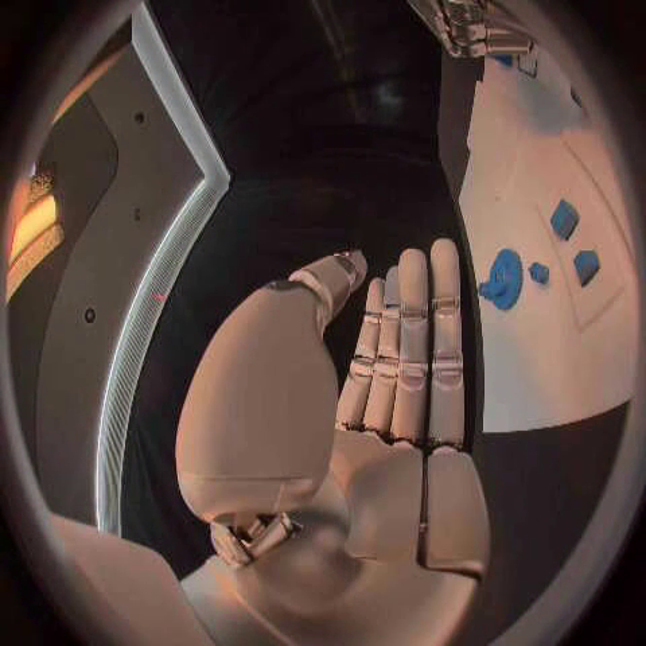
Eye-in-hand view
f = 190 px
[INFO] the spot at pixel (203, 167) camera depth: 1.307 m
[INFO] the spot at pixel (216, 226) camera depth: 1.270 m
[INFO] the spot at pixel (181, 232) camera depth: 1.232 m
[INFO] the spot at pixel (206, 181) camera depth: 1.343 m
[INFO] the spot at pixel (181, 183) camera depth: 1.180 m
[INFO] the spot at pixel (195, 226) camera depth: 1.318 m
